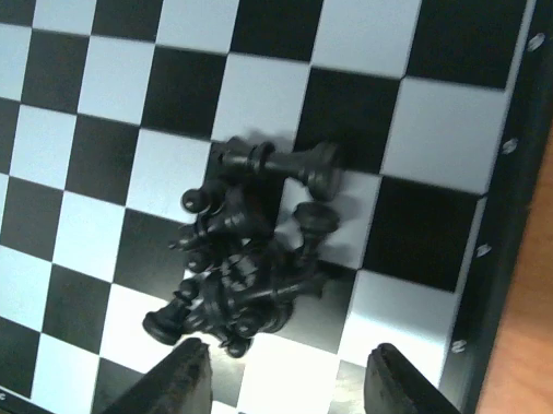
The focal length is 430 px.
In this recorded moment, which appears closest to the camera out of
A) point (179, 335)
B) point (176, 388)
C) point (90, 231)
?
point (176, 388)

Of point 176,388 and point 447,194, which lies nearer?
point 176,388

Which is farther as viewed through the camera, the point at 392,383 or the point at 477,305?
the point at 477,305

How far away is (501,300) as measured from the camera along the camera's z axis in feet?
0.429

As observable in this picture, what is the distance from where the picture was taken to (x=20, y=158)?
18.9 centimetres

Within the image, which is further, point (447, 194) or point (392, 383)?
point (447, 194)

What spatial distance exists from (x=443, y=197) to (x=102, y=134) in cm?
13.2

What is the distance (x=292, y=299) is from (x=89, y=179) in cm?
9.8

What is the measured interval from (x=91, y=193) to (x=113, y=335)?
0.059m

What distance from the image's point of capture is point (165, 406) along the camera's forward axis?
0.213 ft

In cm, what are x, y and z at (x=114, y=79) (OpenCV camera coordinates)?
(-6.5, -5.1, 17.3)

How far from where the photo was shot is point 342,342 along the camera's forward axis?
0.145m

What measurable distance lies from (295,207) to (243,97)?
0.044 m

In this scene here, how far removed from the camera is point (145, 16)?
16.8 centimetres

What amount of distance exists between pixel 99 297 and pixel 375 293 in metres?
0.111

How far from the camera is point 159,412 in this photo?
0.062 metres

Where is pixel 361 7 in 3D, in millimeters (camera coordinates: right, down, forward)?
(28, -66, 142)

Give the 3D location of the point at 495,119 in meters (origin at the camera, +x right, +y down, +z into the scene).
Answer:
(0.068, -0.027, 0.130)

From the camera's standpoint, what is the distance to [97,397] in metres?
0.177

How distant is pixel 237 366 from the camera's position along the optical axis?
6.21 inches

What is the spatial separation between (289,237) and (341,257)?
0.020 m

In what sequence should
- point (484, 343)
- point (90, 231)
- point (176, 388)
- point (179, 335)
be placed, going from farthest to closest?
point (90, 231)
point (179, 335)
point (484, 343)
point (176, 388)

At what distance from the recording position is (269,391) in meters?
0.154
